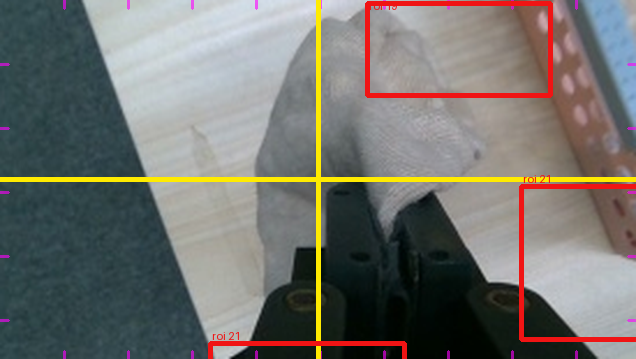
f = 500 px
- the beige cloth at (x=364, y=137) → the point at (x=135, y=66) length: 182 millimetres
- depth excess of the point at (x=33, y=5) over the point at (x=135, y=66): 668 millimetres
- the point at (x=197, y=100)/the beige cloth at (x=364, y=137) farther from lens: the point at (x=197, y=100)
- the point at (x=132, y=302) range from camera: 902 millimetres
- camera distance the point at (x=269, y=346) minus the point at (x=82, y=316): -843 millimetres
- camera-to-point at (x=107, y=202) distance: 909 millimetres
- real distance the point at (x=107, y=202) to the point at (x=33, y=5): 379 millimetres
